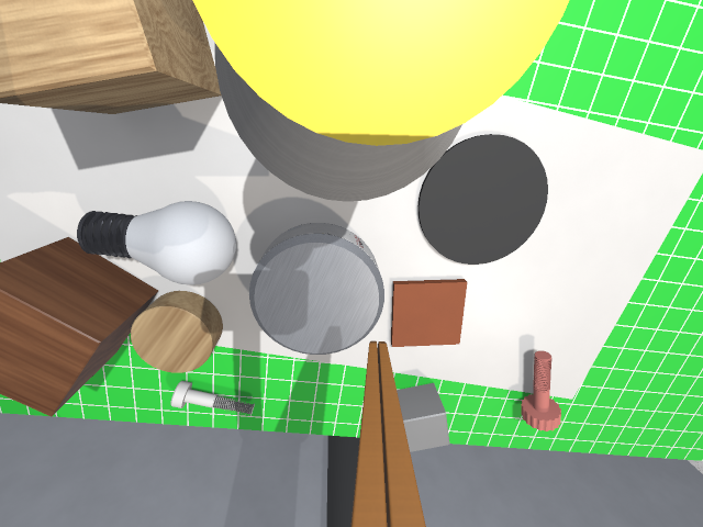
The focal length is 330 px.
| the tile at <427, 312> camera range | 24.5 cm |
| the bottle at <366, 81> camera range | 2.7 cm |
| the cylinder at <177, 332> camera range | 22.0 cm |
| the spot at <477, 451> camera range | 74.0 cm |
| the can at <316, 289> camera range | 20.2 cm |
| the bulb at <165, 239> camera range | 17.3 cm |
